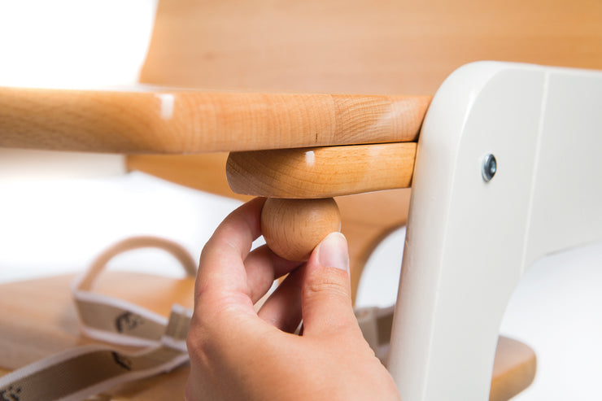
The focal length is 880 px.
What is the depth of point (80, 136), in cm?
29.9
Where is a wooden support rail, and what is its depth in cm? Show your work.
Location: (320, 170)
Endpoints: (226, 175), (413, 165)
Size in pixels = √((413 − 226)² + (175 − 165)²) = 187 px
True size ≈ 7.9 cm
Depth = focal length × true size ÷ size in pixels = 880 × 7.9 ÷ 187 = 37.2 cm
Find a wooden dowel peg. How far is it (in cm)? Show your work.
Location: (298, 225)
Endpoints: (263, 233), (340, 214)
Size in pixels = √((340 − 263)² + (233 − 214)²) = 79 px
True size ≈ 3.6 cm
Depth = focal length × true size ÷ size in pixels = 880 × 3.6 ÷ 79 = 40.1 cm
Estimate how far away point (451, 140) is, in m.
0.38
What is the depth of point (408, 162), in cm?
39.7
